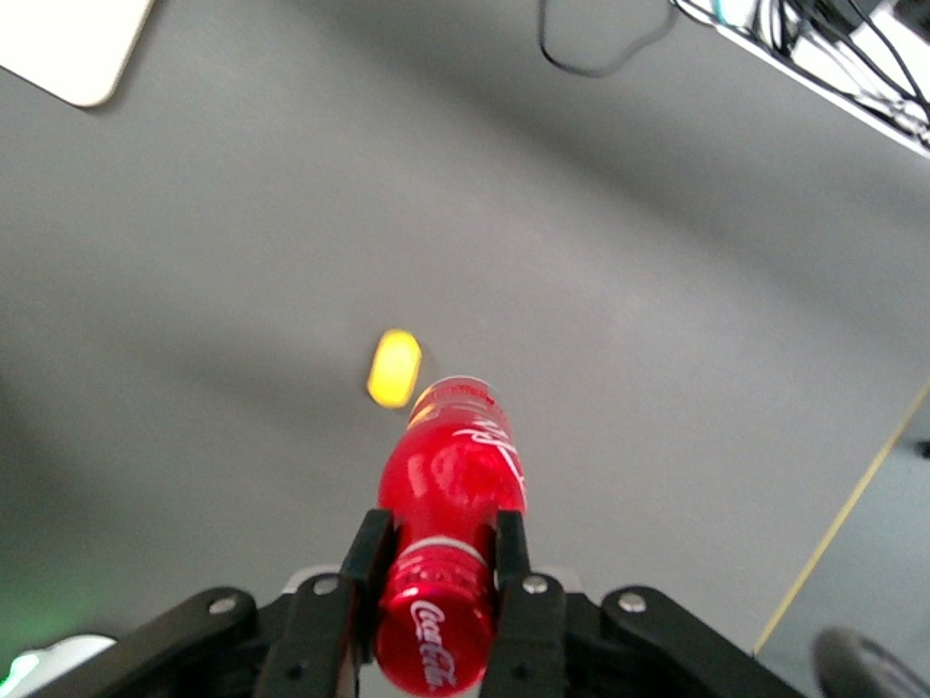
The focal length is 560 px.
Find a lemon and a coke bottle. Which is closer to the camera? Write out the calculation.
Lemon: at (394, 367), depth ≈ 56.9 cm
Coke bottle: at (455, 467), depth ≈ 15.4 cm
Compare the depths: 15.4 < 56.9
Answer: coke bottle
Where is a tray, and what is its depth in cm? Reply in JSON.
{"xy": [63, 44], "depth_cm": 56.9}
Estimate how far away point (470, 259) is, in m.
0.60
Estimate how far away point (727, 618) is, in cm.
65.7
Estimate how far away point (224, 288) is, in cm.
60.2
